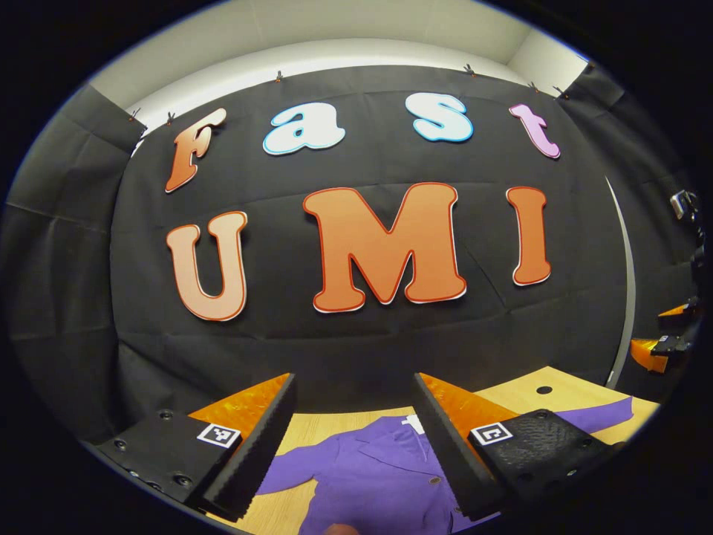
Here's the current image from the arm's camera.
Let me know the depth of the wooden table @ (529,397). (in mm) 447 mm
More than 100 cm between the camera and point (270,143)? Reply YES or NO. NO
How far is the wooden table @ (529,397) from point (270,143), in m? 1.119 m
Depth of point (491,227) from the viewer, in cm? 52.9 cm
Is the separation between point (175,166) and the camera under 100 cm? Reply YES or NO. YES
